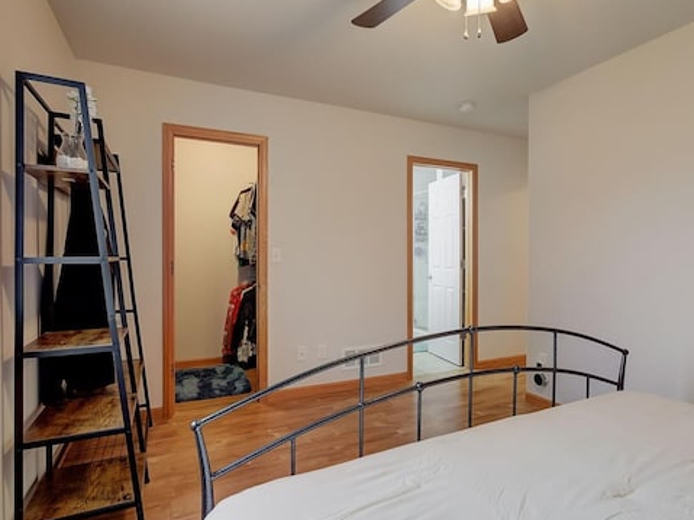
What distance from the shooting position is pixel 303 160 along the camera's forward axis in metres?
3.59

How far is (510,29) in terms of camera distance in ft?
5.83

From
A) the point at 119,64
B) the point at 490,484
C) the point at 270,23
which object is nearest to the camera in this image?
the point at 490,484

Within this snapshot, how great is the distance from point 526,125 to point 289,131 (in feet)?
7.56

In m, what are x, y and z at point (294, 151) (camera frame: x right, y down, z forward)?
(-0.42, -0.90, 3.56)

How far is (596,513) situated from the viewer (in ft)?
2.87

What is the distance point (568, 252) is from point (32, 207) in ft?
10.5

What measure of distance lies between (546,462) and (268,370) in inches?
104

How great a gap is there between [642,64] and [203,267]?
4.28 m

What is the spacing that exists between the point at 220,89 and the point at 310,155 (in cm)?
83

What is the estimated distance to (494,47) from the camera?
2540 mm

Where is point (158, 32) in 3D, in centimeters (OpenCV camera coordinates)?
(-107, -130, 252)

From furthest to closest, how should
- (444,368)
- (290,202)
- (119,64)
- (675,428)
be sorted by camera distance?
(444,368) → (290,202) → (119,64) → (675,428)

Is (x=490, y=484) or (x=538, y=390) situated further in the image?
(x=538, y=390)

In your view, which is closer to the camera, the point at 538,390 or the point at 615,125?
the point at 615,125

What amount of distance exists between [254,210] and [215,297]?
3.70 feet

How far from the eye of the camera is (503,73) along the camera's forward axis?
2.90 meters

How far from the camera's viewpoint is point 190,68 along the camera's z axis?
3.00m

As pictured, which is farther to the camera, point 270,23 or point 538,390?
point 538,390

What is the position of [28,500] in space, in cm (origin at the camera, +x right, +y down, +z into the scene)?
(-133, 101, 185)

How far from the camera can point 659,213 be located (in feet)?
7.86

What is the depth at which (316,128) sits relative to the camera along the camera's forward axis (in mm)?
3624

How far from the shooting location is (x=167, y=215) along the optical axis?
3159 millimetres
